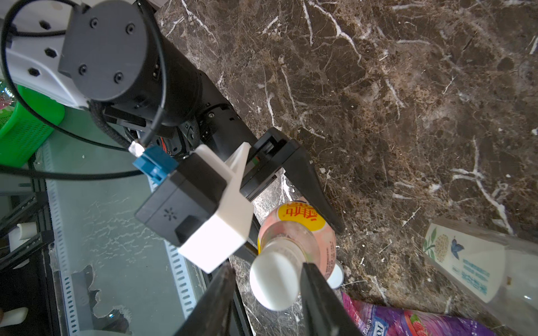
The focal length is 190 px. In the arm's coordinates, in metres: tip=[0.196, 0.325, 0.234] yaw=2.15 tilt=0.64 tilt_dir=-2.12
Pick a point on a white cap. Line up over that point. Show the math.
White cap: pixel (277, 266)
Going straight down, the gripper lands at: (274, 268)
Offset right in the image ≈ 0.002 m
Offset up in the image ≈ 0.000 m
Image right, in the arm's axes = (cos(yaw), sin(yaw)) = (cos(2.15), sin(2.15)) = (-0.547, 0.837)
Image up, in the arm's axes = (-sin(yaw), cos(yaw)) = (-0.837, -0.547)
Move = offset right * image right + offset up * image up = 0.002 * (-0.547, 0.837) + 0.000 * (-0.837, -0.547) = (-0.001, 0.002) m
Target = tip + move = (0.196, 0.325) + (-0.001, 0.002) = (0.195, 0.327) m
Length of the move = sqrt((-0.001)^2 + 0.002^2) = 0.002 m
Lined up before moving (within 0.02 m)? 0.002 < 0.02, so yes
